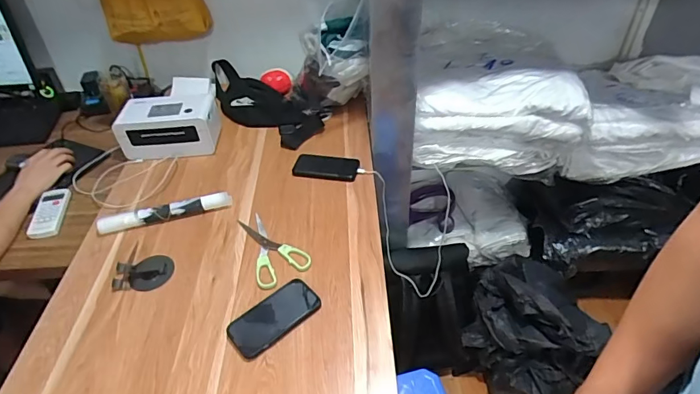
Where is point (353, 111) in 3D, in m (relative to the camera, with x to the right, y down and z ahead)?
(0.010, -0.227, 1.155)

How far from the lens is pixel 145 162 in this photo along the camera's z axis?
1075 mm

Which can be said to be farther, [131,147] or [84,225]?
[131,147]

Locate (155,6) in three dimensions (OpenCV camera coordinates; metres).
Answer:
(-0.502, -0.490, 1.123)

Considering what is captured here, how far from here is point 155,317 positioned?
747mm

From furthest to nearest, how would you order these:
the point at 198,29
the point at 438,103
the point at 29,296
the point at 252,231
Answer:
the point at 29,296 → the point at 198,29 → the point at 438,103 → the point at 252,231

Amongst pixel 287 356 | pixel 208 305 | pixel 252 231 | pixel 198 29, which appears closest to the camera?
pixel 287 356

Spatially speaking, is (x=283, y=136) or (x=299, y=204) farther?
(x=283, y=136)

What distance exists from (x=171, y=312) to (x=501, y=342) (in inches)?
34.45

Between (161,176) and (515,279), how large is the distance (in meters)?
0.973

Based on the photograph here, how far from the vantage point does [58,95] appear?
1.326 m

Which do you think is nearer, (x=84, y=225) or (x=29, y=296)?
(x=84, y=225)

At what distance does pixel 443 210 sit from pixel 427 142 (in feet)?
1.346

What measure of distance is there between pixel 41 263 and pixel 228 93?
0.654 m

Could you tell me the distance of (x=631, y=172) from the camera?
1.162 m

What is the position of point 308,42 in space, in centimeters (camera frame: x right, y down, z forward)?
(-9.7, -35.7, 101.0)

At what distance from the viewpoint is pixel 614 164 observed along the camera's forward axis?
1145 millimetres

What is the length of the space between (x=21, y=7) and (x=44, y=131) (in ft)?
1.087

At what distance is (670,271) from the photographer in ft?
1.313

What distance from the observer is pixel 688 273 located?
0.388m

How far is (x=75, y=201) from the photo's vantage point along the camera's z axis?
3.212ft

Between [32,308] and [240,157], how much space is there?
0.886m

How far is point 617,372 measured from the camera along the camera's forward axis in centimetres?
41.8
